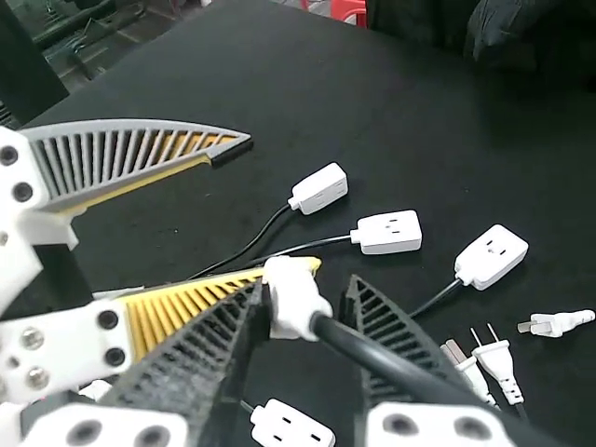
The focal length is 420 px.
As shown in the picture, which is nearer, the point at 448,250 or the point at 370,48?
the point at 448,250

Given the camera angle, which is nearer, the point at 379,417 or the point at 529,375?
the point at 379,417

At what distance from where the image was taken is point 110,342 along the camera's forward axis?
0.100 meters

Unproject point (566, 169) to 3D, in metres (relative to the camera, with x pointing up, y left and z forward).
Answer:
(0.046, -0.218, 0.355)

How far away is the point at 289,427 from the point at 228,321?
0.671 feet

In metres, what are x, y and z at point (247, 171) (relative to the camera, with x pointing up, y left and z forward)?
(0.051, 0.059, 0.409)

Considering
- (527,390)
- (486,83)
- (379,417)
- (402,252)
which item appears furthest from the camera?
(486,83)

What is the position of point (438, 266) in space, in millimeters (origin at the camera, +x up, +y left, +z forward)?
(-33, -101, 326)

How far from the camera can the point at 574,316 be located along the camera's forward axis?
282 millimetres

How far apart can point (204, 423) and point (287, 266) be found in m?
0.053

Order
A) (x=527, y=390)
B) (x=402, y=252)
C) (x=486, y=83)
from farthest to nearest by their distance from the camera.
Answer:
1. (x=486, y=83)
2. (x=402, y=252)
3. (x=527, y=390)

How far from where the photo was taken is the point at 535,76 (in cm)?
41.7

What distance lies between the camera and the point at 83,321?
3.85 inches

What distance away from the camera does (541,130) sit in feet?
1.249

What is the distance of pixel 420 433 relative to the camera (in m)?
0.073

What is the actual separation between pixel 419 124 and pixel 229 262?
0.732ft

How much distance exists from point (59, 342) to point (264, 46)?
19.05 inches

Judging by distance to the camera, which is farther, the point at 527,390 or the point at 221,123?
the point at 221,123

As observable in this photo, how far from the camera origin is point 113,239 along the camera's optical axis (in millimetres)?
387

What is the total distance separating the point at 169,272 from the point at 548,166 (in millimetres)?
337

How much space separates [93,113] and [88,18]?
1.840 meters

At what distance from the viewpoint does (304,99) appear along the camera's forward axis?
45.2cm

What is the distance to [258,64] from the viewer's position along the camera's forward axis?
0.495 meters
